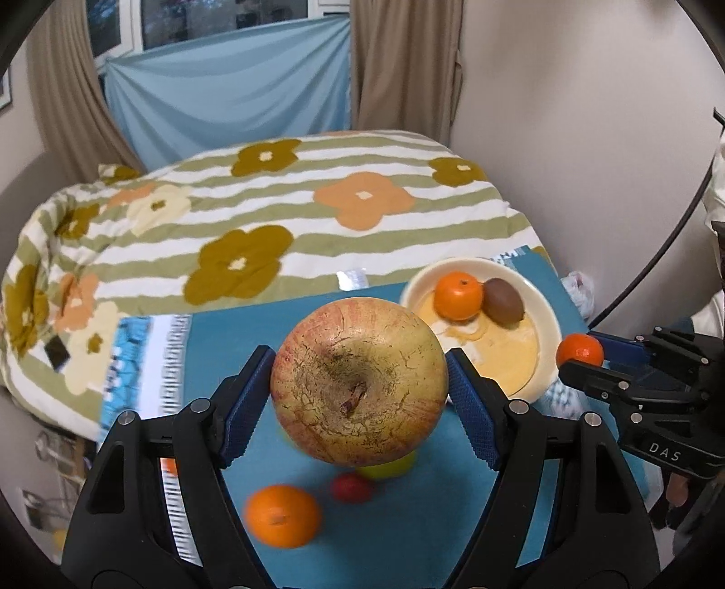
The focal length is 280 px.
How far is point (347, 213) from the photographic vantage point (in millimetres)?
753

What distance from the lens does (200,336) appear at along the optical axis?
29.4cm

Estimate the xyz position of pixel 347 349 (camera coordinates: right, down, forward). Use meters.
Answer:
(-0.004, 0.023, 0.090)

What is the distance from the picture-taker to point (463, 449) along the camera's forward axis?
8.67 inches

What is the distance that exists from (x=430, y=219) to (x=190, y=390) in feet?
2.272

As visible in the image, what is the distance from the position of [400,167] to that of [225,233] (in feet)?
2.032

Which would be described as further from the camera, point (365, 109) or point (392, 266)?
point (365, 109)

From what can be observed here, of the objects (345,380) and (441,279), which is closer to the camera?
(345,380)

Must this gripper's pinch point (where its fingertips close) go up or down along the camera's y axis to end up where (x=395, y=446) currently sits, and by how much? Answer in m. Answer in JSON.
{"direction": "down", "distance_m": 0.022}

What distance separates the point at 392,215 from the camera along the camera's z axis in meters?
0.758

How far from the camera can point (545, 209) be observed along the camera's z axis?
835 millimetres

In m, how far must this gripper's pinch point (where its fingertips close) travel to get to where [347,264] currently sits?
0.515

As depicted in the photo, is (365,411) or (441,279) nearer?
(365,411)

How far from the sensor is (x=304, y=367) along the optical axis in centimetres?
8.8

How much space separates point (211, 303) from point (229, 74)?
1.172m

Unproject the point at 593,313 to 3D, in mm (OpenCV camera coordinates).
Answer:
(774, 117, 678)

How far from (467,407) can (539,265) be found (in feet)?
1.285

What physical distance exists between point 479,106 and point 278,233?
1.050 meters

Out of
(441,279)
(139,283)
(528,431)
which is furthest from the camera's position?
(139,283)

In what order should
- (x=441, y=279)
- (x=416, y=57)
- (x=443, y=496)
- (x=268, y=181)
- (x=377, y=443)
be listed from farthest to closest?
(x=416, y=57)
(x=268, y=181)
(x=441, y=279)
(x=443, y=496)
(x=377, y=443)

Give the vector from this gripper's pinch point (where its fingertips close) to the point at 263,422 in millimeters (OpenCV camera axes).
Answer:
(-95, 107, 106)

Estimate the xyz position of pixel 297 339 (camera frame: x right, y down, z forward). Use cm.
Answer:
(-2.2, 2.2, 9.7)

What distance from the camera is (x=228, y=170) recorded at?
921mm

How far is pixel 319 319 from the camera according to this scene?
0.100 metres

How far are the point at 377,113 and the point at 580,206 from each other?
1.022 meters

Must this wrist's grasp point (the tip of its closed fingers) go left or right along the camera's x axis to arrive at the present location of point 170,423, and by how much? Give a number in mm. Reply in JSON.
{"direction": "left", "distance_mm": 57}

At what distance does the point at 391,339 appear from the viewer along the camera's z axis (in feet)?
0.302
